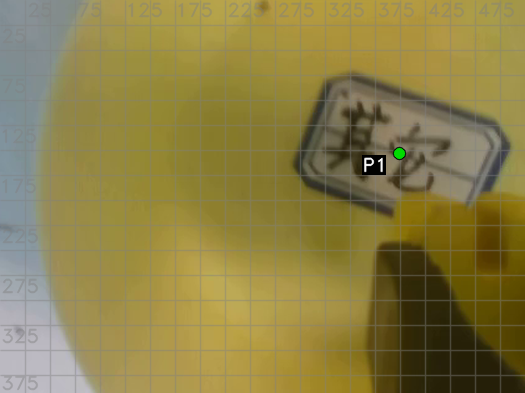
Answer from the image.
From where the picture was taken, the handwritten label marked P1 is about 14.8 centimeters away.
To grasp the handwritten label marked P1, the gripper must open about 2.4 centimeters.
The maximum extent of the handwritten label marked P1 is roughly 3.8 centimeters.
